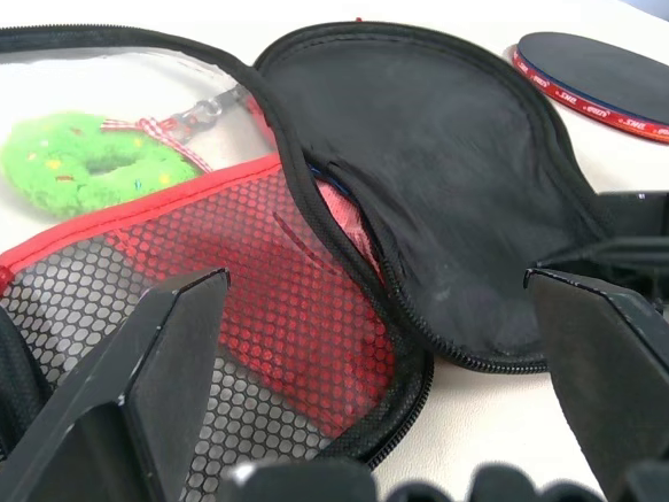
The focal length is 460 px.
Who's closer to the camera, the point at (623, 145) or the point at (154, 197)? the point at (154, 197)
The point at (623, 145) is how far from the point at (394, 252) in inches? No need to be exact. around 9 inches
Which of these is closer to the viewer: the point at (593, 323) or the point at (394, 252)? the point at (593, 323)
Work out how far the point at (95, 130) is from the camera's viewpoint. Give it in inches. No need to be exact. around 8 inches
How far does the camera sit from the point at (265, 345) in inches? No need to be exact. around 6 inches
